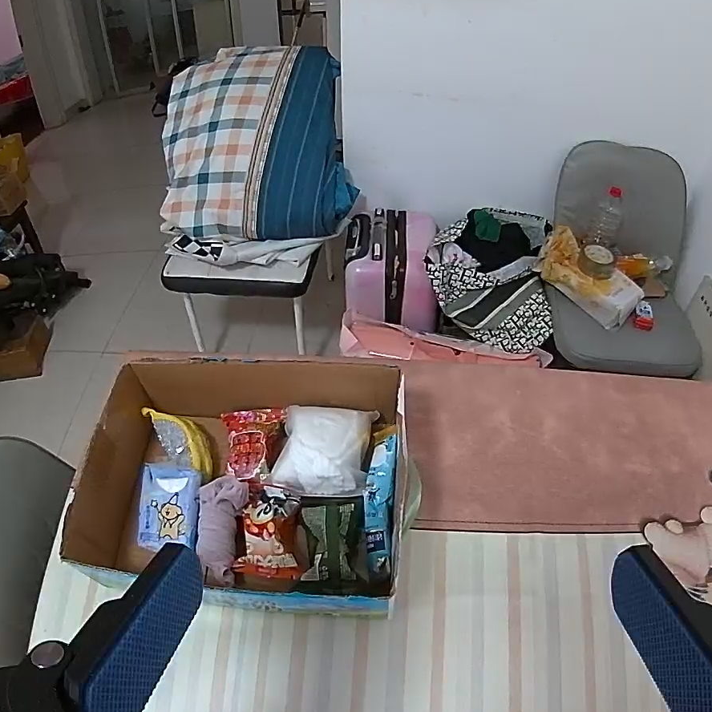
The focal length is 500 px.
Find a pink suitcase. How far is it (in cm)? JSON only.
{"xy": [389, 287], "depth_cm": 117.1}
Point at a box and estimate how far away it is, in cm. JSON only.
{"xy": [18, 359], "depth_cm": 146.3}
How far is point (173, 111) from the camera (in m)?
1.11
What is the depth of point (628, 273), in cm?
118.9
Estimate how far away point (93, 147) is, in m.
2.70
